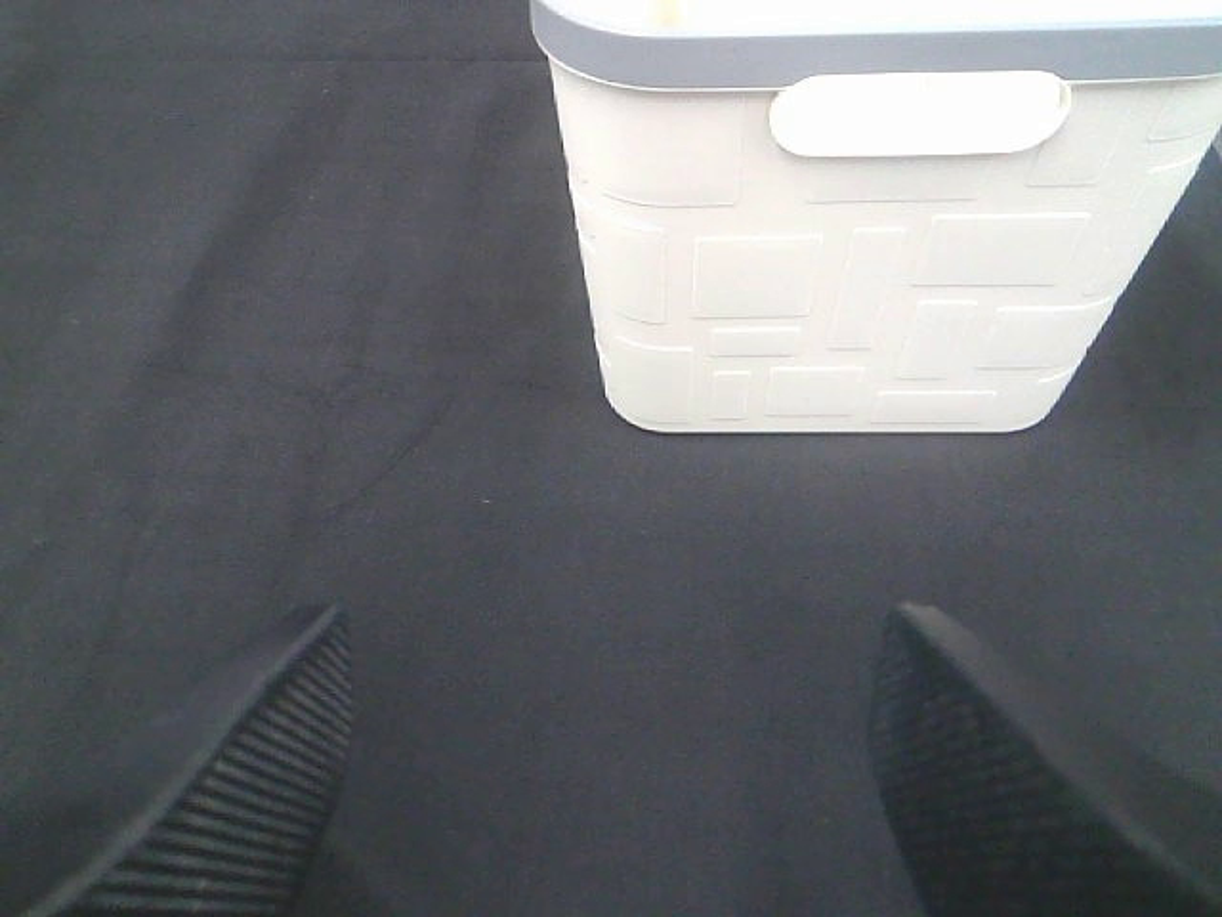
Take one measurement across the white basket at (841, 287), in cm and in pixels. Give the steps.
Real size ≈ 22.3 cm
Edges: (575, 216), (1169, 216)
Size in pixels = 1169 - 575 = 594 px
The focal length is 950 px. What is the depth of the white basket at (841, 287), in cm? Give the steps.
Distance = focal length × real size / size in pixels = 950 × 22.3 / 594 = 35.7 cm
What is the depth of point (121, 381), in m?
0.522
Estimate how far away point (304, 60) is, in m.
0.748
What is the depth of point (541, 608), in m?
0.422
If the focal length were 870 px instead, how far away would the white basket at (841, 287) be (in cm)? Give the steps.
Distance = focal length × real size / size in pixels = 870 × 22.3 / 594 = 32.7 cm
